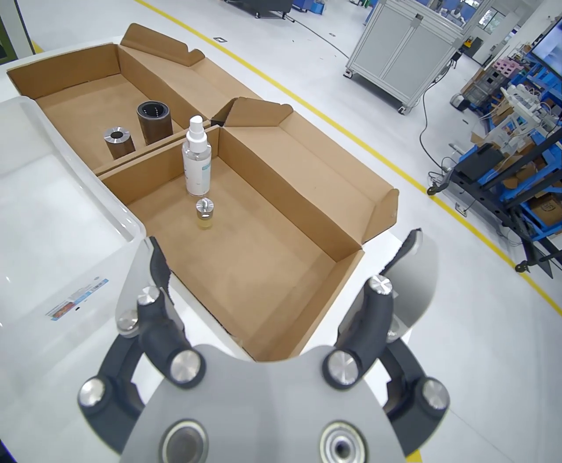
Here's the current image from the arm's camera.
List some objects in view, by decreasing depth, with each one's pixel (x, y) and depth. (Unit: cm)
gray metal cabinet: [404, 45]; 210.9 cm
open cardboard box: [84, 93]; 41.3 cm
open cardboard box: [295, 211]; 37.7 cm
dark metal cylinder: [154, 118]; 33.5 cm
dark metal cylinder: [118, 140]; 32.1 cm
silver metal cylinder: [204, 206]; 30.6 cm
clear spray bottle: [196, 150]; 28.6 cm

